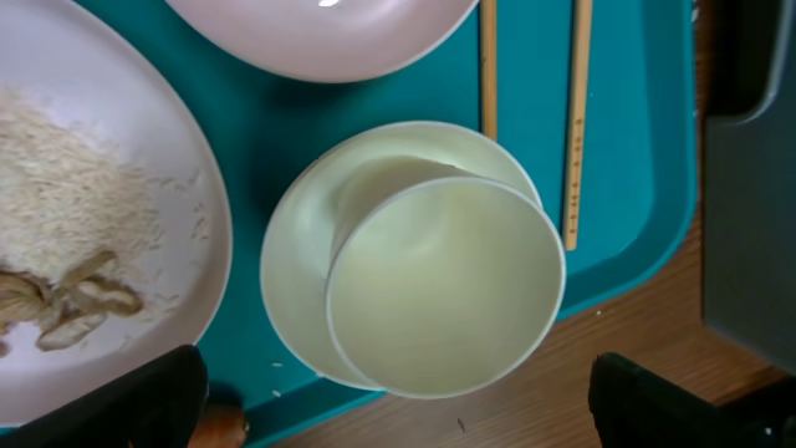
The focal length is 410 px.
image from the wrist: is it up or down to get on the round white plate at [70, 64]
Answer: Up
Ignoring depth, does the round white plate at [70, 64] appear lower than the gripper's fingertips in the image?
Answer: No
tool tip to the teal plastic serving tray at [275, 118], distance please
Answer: 0.127 m
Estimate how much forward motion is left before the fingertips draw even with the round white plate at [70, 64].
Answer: 0.091 m
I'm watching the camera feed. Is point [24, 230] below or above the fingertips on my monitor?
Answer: Above
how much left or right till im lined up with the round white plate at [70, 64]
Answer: 0.124 m left
